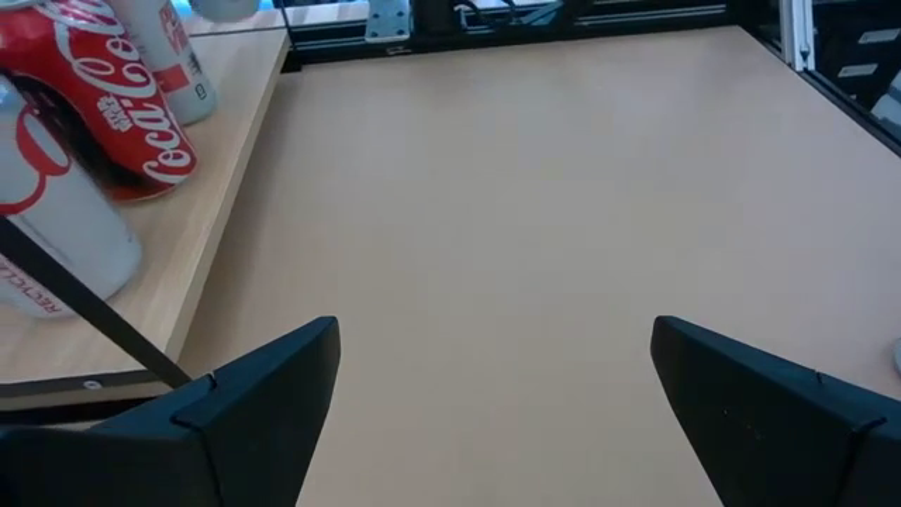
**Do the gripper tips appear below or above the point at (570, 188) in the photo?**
below

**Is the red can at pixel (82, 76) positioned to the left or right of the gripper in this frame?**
left

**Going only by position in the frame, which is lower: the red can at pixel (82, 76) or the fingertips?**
the fingertips

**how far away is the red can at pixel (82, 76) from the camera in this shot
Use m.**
around 0.233 meters

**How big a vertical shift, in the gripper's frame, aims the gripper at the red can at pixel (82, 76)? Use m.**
up: 0.064 meters

